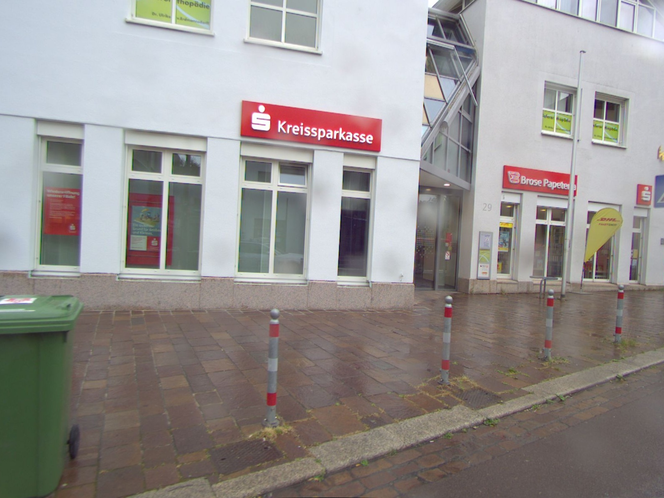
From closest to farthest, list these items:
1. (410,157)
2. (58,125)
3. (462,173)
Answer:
(58,125) → (410,157) → (462,173)

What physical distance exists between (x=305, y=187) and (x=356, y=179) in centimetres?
121

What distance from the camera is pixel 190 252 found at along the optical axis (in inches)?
326

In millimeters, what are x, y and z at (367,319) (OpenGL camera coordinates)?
(747, -1445, -8679)

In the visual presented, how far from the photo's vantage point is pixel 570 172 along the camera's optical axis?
1156 cm

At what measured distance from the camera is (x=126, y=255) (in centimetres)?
802

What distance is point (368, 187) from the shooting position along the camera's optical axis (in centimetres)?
891

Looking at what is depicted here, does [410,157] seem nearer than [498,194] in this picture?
Yes

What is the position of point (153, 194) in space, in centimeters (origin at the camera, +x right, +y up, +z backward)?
(-354, 103, -808)

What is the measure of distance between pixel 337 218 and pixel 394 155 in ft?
6.03

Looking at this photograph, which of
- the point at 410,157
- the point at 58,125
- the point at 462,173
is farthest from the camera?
the point at 462,173

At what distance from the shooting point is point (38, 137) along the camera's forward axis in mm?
7385

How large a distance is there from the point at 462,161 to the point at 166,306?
931cm

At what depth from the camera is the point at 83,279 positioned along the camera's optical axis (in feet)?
24.1

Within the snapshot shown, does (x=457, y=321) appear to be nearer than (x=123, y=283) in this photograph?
No

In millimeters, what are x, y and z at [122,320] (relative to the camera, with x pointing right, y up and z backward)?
(-3860, -1263, -7504)

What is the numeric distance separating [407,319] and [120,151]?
6583mm

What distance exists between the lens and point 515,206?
12937 millimetres

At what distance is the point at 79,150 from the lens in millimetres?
7364

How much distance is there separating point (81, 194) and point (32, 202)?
88 cm

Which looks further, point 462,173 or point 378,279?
point 462,173

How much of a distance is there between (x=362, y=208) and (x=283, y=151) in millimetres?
2061

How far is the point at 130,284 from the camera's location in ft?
24.8
